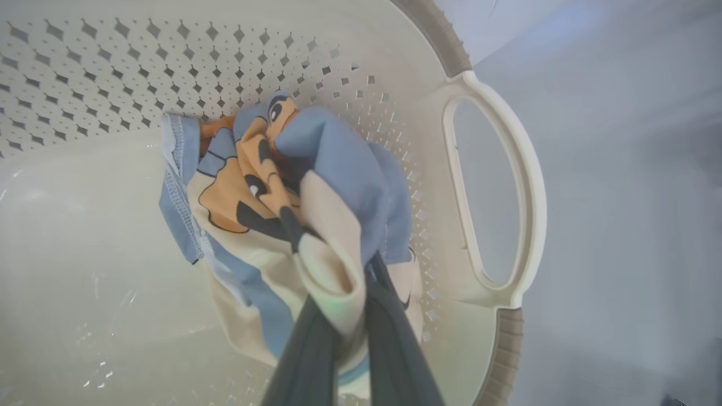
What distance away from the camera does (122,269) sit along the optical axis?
0.187 m

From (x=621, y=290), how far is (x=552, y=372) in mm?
209

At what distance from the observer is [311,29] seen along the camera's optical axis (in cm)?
14.0

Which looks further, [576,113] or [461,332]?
[576,113]

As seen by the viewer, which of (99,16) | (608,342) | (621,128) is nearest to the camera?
(99,16)

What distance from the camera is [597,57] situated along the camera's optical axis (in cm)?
50.0

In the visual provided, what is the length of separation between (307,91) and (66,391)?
23.9 centimetres

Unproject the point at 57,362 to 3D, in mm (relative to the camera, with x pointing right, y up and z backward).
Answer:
(-188, -103, -162)

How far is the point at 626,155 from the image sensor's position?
1.627ft

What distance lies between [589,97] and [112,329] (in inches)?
26.80

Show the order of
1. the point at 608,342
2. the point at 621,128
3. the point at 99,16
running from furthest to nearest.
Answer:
the point at 621,128 → the point at 608,342 → the point at 99,16

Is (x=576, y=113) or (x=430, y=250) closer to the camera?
(x=430, y=250)

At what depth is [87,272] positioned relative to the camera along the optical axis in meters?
0.179

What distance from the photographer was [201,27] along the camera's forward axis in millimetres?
128

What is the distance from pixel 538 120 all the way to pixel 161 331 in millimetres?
489

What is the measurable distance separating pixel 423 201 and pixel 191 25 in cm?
14.5

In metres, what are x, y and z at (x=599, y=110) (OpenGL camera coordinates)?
(0.423, 0.153, -0.477)

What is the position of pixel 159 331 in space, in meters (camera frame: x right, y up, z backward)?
(-0.140, -0.094, -0.192)

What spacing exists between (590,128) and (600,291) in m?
0.263

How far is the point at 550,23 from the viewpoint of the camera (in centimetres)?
44.4

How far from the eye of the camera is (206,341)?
0.201 metres

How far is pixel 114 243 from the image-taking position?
0.613ft

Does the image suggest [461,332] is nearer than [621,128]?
Yes
